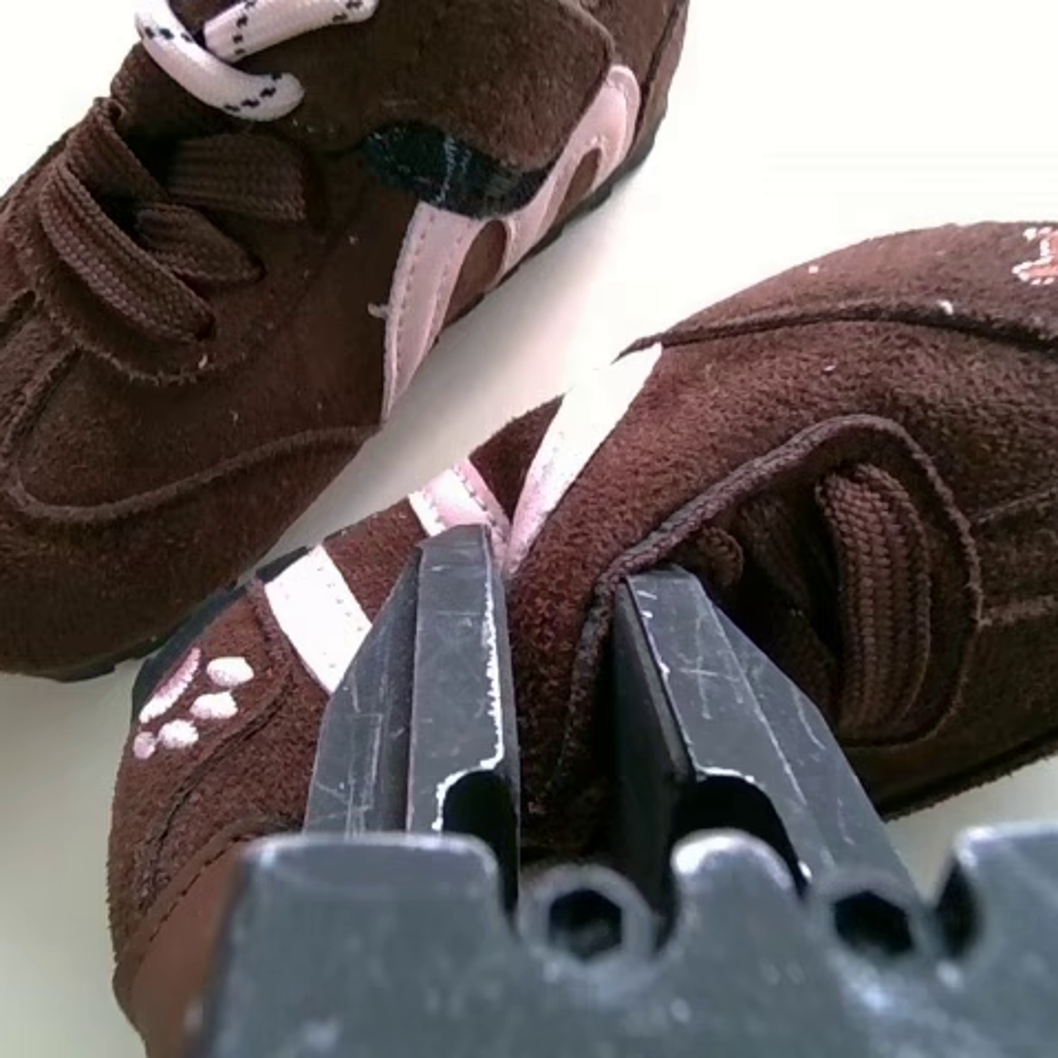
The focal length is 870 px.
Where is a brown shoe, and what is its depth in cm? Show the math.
Position in the image: (203, 298)
Edges: (90, 112), (394, 402)
Apparent span = √((394 - 90)² + (402 - 112)²) = 420 px
Physical span ≈ 6.5 cm
Distance from the camera = focal length · physical span / apparent span = 870 · 6.5 / 420 = 13.5 cm
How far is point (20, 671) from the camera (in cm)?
15.1
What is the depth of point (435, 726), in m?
0.07
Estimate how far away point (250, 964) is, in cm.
4.3
